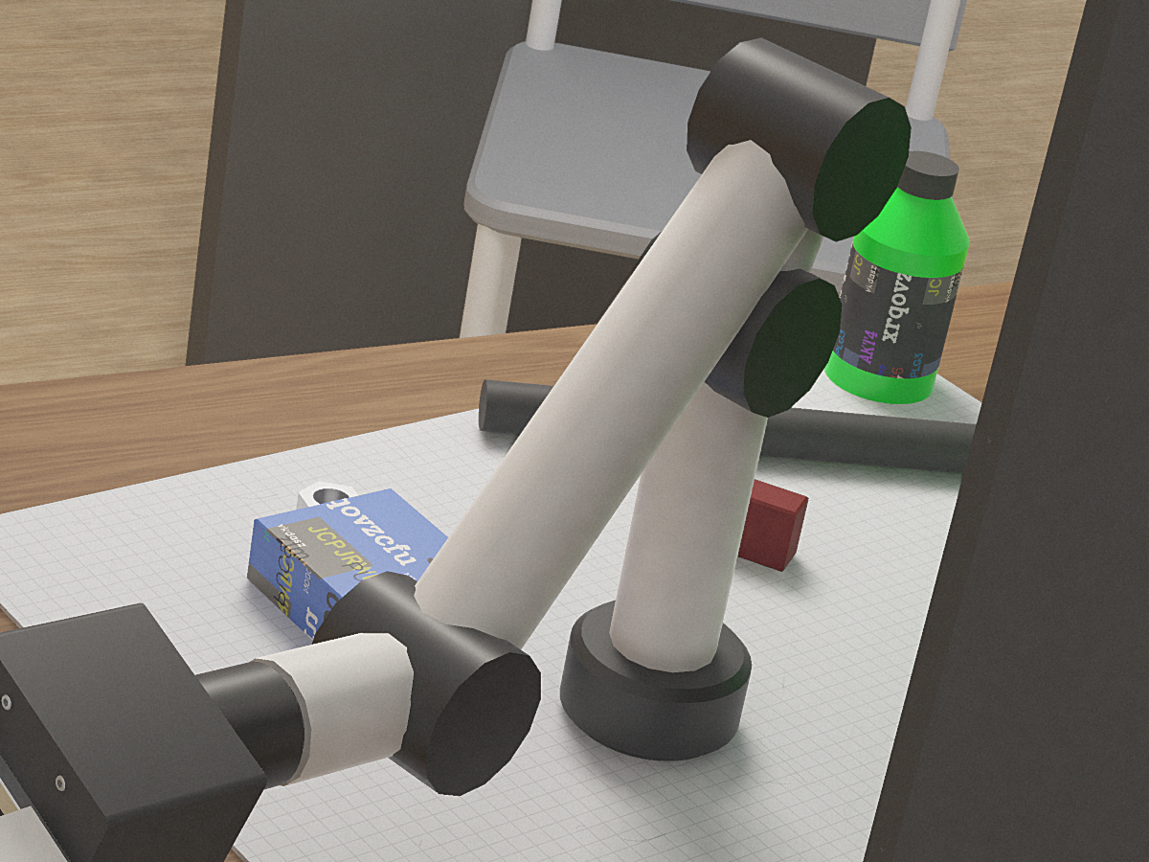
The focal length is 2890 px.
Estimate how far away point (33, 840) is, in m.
0.877
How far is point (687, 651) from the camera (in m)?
1.149
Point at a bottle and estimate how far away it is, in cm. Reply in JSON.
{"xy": [902, 288], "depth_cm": 144.2}
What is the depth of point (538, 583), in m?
1.017
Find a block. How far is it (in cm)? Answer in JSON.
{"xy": [773, 526], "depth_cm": 129.7}
